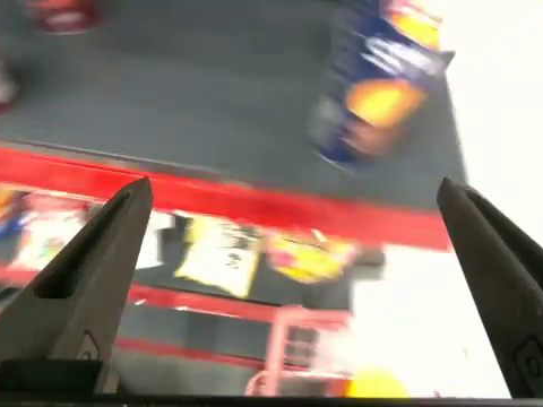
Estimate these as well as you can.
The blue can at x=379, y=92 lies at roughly 10.3 in from the camera.
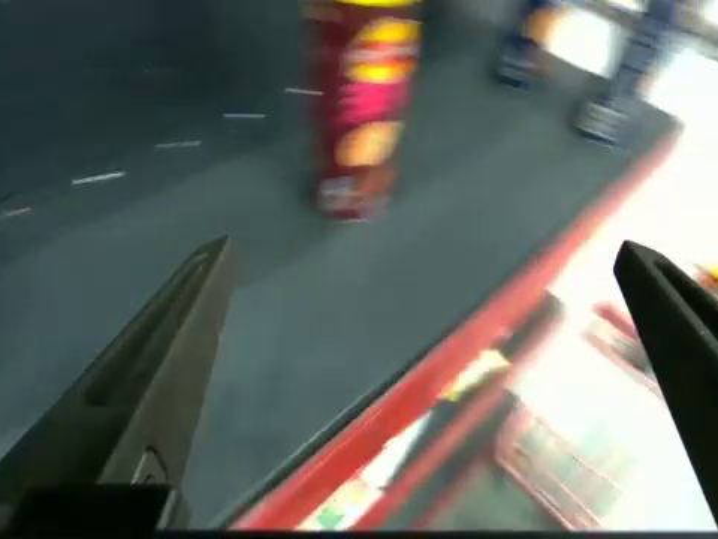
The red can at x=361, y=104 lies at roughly 14.2 in from the camera.
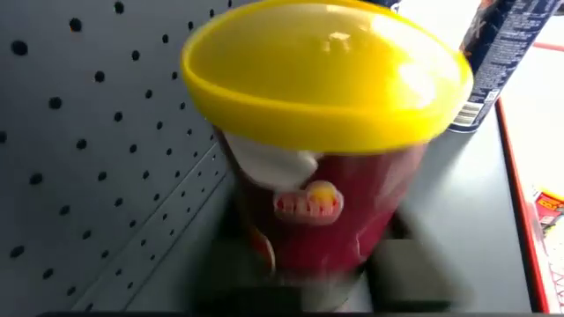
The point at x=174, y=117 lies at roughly 8.2 in from the camera.
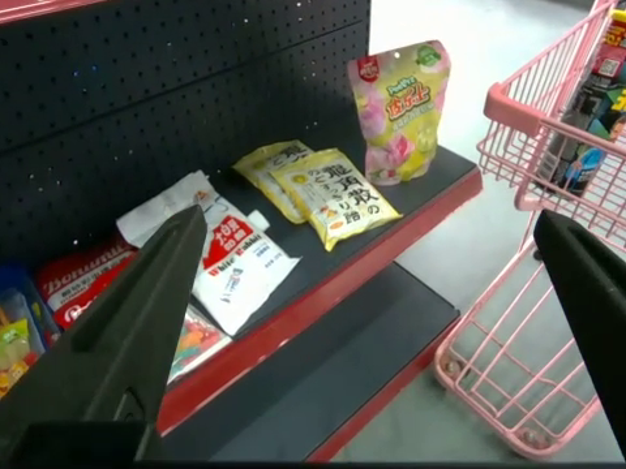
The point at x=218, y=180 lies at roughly 27.5 in from the camera.
